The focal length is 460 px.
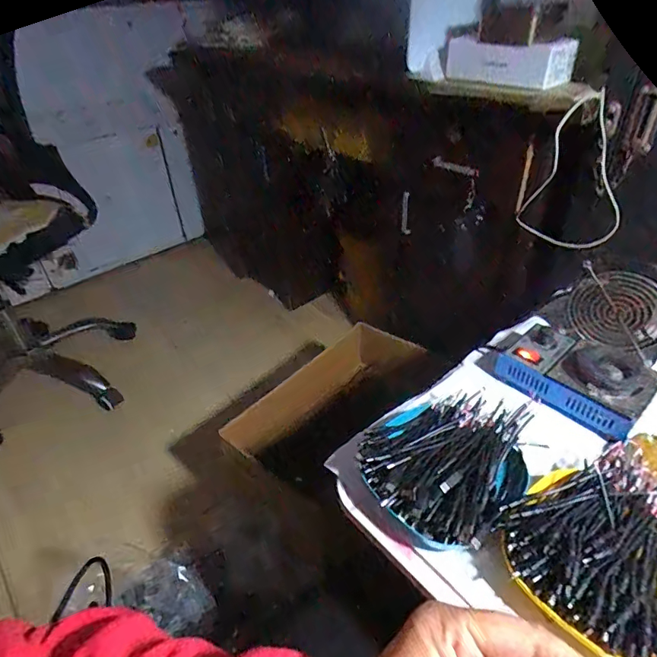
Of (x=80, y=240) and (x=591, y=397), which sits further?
(x=80, y=240)

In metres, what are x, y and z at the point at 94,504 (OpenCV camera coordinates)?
(-0.690, 0.520, 1.353)

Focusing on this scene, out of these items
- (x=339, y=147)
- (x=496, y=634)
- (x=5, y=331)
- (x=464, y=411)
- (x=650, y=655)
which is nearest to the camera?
(x=496, y=634)

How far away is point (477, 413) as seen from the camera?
1.544 ft

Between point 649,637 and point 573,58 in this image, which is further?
point 573,58

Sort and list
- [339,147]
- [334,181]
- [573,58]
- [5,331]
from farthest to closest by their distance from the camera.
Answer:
1. [5,331]
2. [334,181]
3. [339,147]
4. [573,58]

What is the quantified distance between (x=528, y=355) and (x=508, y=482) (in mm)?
177

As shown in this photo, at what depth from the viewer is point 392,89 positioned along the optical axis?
31.65 inches

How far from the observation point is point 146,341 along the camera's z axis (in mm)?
1462

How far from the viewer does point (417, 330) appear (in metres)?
1.093

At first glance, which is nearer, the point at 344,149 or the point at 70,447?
the point at 344,149

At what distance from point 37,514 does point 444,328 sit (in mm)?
1254

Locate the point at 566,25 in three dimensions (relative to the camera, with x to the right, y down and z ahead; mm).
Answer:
(356, -454, 686)

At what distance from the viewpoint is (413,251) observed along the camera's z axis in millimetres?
1004

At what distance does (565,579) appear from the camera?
33.3cm

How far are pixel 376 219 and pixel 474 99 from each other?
0.485 metres

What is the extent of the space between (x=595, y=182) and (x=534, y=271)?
259mm

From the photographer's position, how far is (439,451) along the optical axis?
0.435m

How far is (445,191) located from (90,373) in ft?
3.349

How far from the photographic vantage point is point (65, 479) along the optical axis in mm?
1364

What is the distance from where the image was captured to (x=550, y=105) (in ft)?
2.202

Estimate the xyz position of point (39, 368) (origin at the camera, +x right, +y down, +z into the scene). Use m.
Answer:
(-0.791, 0.109, 1.252)

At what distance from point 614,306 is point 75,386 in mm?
1299
